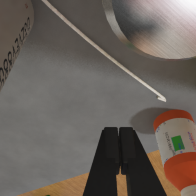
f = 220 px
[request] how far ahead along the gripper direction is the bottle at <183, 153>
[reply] 2.6in
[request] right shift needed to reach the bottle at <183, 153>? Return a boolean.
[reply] true
